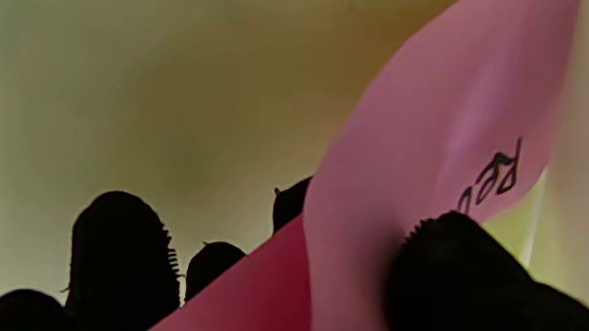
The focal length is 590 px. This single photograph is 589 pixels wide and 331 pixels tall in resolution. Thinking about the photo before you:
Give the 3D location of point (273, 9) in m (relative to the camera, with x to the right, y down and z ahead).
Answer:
(-0.005, -0.032, 0.127)

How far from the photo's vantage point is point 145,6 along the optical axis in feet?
0.372

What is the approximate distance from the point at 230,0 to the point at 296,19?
1.7 cm

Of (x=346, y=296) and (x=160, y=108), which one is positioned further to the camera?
(x=160, y=108)

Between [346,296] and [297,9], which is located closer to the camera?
[346,296]

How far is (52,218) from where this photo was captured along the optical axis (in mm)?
126

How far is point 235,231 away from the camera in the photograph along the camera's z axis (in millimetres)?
155

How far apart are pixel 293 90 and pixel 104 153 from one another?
0.149 feet

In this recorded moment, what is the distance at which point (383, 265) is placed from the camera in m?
0.094

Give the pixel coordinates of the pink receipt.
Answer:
(422,207)

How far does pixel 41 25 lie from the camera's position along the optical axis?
0.106 m

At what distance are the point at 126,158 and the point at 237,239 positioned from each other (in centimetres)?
4.2

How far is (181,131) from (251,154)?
20 mm

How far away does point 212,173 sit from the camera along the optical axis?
14.1cm

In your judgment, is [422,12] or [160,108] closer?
[160,108]

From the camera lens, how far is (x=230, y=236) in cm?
15.5

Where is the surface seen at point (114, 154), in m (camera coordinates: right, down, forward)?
(-0.039, -0.002, 0.126)

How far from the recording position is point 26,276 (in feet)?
0.429
